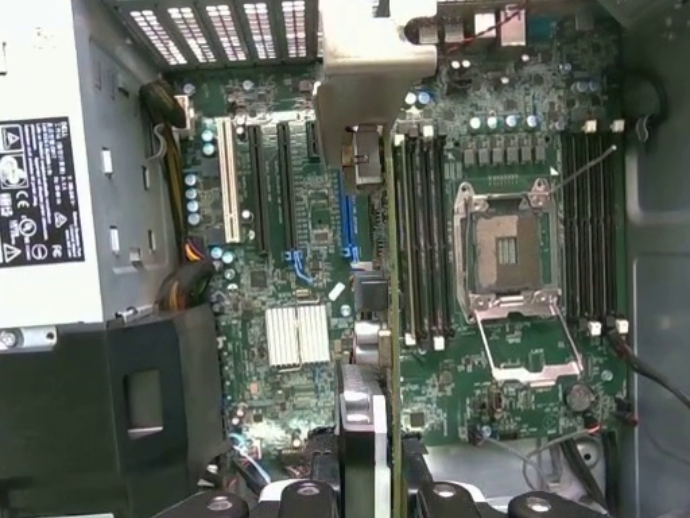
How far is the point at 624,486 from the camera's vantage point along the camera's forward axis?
1.350ft

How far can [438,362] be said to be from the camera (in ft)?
1.291

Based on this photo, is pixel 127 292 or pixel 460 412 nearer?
pixel 127 292

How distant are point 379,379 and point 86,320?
0.517 ft

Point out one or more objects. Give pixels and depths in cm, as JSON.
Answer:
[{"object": "gpu", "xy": [363, 433], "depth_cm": 12.5}]

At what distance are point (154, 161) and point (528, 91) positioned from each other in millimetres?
268

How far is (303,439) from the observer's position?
15.30 inches

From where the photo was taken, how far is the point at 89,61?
9.85 inches

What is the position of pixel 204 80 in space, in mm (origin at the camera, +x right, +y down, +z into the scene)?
(-100, -126, 381)

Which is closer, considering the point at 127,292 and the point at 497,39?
the point at 127,292

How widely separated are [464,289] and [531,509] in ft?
0.984

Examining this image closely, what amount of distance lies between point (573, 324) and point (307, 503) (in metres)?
0.345

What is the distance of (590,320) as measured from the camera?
1.274 feet

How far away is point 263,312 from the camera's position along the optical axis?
385 mm

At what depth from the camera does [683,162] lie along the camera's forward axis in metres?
0.342

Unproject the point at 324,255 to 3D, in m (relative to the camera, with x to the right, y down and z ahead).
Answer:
(-0.015, -0.002, 0.387)

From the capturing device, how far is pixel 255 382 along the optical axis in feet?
1.266

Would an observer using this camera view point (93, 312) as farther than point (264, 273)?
No
